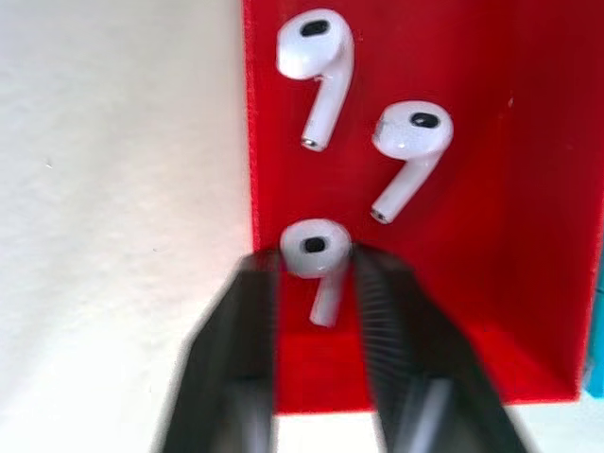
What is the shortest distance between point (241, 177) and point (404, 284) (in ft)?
0.188

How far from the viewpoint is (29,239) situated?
10.9cm

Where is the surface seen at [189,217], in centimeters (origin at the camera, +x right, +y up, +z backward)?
(-3.3, 0.3, -11.1)

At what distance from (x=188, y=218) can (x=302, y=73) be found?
0.173 feet

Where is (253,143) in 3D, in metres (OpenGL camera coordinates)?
(-0.012, 0.020, -0.091)

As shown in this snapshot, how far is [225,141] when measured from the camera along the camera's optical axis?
106mm

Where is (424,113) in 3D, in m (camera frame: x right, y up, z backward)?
(0.032, 0.029, -0.096)

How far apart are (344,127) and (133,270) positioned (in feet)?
0.250

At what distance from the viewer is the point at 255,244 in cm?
9.6

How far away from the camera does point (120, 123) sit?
10.3 centimetres

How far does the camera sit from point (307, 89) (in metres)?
0.101

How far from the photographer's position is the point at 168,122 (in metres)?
0.104

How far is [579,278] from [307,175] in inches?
2.81

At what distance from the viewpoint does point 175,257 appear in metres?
0.113

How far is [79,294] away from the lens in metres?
0.113

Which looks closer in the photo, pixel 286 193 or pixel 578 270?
pixel 578 270

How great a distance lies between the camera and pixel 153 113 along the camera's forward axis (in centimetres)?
10.4

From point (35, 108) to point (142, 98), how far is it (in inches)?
1.16

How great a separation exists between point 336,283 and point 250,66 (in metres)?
0.060

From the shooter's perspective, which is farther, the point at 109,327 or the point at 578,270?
the point at 109,327
